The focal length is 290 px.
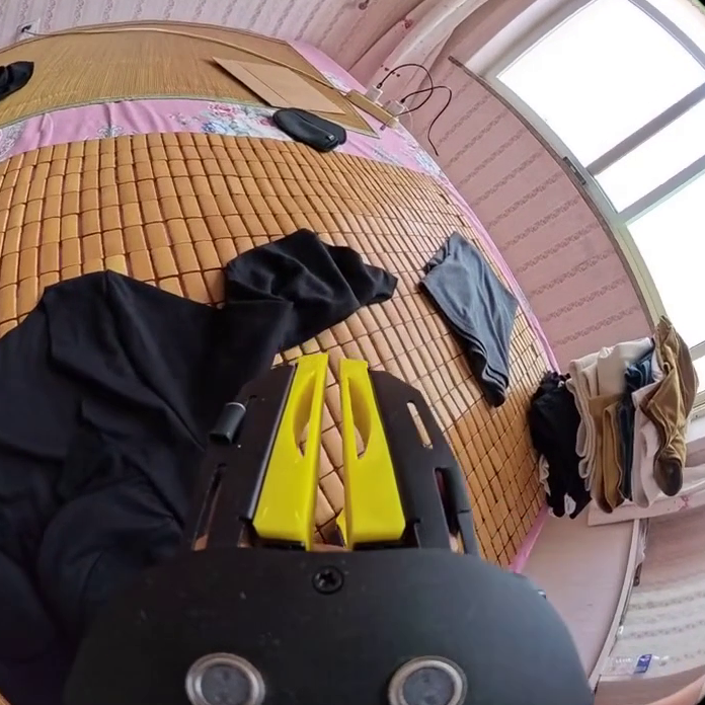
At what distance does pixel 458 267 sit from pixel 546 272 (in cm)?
101.8

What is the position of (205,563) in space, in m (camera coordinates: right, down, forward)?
(-0.030, 0.044, 0.044)

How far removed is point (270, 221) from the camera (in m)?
0.354

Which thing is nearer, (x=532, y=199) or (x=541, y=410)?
(x=541, y=410)

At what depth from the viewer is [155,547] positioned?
0.142 metres

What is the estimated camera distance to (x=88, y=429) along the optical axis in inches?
5.92

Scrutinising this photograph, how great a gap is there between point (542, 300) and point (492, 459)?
1.160 meters

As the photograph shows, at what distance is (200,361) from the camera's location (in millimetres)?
226

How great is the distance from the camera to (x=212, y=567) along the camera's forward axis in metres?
0.044

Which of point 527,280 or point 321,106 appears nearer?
point 321,106

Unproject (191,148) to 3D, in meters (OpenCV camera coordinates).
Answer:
(-0.240, -0.313, 0.325)

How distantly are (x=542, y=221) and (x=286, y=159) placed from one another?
4.149 ft

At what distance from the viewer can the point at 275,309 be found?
253mm

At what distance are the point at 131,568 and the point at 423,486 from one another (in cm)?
21.8

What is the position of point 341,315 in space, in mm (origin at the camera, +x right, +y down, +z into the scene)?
(-12, -42, 323)

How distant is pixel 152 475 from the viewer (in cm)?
16.3

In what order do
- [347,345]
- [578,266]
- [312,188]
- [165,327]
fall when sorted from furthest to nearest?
[578,266], [312,188], [347,345], [165,327]

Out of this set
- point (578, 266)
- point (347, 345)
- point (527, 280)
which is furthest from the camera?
point (527, 280)

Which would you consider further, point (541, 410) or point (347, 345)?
point (541, 410)

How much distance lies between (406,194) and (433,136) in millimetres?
1093

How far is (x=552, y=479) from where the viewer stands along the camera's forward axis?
19.20 inches

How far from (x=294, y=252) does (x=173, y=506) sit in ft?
0.997

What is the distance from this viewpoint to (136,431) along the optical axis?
17.2cm
